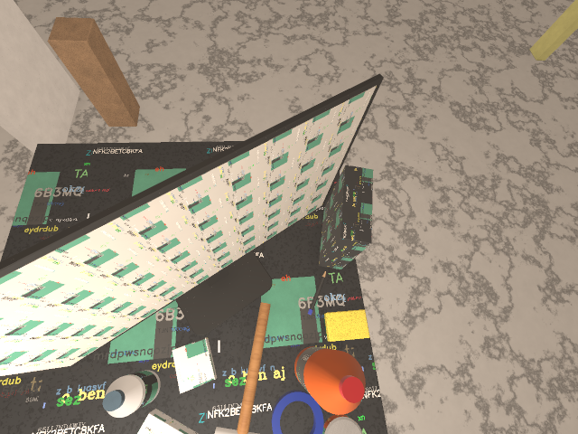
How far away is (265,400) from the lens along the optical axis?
2.030 ft

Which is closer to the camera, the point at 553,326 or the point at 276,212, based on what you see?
the point at 276,212

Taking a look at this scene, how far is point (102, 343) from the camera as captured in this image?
1.681ft

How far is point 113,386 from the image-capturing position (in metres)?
0.51

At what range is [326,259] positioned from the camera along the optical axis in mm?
681

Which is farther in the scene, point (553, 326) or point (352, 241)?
point (553, 326)

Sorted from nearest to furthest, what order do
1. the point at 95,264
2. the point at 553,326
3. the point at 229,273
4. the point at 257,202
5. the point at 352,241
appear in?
the point at 95,264 < the point at 257,202 < the point at 352,241 < the point at 229,273 < the point at 553,326

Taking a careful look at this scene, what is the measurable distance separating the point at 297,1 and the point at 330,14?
29.7 centimetres

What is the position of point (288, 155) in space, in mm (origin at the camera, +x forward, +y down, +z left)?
(366, -79, 1)

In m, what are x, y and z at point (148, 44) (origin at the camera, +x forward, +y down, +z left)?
(1.986, -1.218, 0.994)

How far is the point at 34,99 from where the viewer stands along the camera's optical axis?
1.39 meters

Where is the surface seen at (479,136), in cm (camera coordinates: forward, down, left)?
(192.4, -54.8, -130.4)

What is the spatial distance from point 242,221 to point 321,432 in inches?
19.00

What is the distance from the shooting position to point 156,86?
1.84 metres

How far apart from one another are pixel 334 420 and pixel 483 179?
5.850 feet

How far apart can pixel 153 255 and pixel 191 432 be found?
0.45 metres

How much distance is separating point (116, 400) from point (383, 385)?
1.16m

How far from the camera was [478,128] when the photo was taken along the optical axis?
1.95 meters

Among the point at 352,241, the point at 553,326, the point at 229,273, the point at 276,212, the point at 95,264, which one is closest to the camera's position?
the point at 95,264

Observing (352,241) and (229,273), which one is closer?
(352,241)

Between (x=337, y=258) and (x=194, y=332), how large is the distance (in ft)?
1.23

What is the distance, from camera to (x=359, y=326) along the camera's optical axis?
2.201 feet

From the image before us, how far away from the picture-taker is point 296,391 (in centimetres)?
62.0
